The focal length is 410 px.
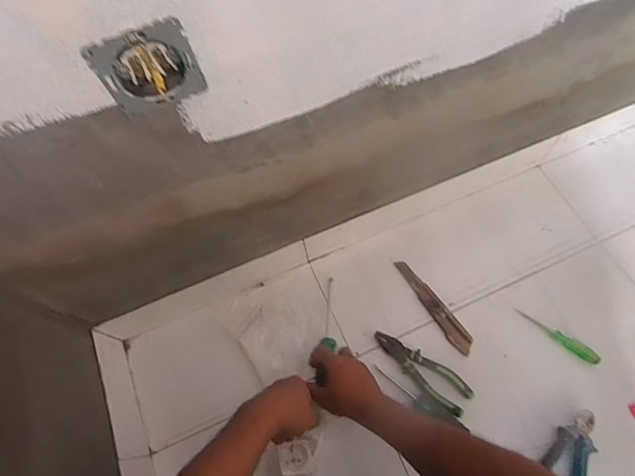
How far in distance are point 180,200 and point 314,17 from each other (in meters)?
0.245

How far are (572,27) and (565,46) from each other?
2.6 cm

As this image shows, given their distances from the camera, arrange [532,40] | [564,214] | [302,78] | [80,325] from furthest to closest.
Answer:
[564,214] → [80,325] → [532,40] → [302,78]

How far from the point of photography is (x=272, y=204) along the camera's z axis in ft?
1.816

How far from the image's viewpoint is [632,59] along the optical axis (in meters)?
0.614

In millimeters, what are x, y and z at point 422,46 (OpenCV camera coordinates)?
(106, -193, 414)

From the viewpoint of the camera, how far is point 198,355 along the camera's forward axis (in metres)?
0.707

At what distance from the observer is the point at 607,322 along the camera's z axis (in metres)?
0.705

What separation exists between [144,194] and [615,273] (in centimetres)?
79.0

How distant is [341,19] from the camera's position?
1.134ft

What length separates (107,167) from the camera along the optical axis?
382 millimetres

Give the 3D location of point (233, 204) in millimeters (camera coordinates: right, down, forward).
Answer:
(-104, -41, 509)

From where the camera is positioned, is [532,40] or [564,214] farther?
[564,214]

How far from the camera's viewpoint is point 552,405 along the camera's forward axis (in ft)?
2.182

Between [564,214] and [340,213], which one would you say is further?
[564,214]

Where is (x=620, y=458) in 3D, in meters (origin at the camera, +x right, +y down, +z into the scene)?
(0.466, 0.339, 0.633)

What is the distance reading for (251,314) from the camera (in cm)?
72.9

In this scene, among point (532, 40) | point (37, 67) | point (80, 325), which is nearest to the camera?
point (37, 67)

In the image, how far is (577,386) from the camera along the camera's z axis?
0.670 metres

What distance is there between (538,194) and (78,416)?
84.4cm

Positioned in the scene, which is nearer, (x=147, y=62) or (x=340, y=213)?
(x=147, y=62)

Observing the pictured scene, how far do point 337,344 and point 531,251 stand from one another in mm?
400

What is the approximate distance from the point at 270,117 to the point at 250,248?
0.857 ft
